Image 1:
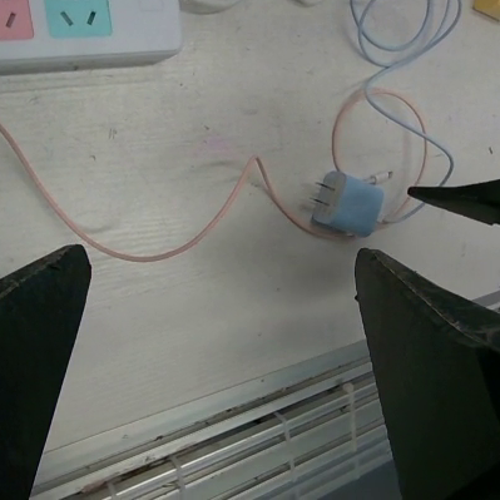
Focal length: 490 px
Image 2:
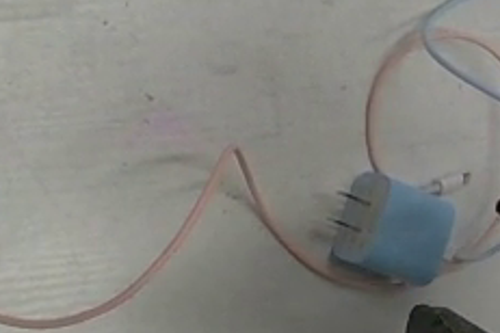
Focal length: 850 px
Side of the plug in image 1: right.
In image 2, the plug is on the right.
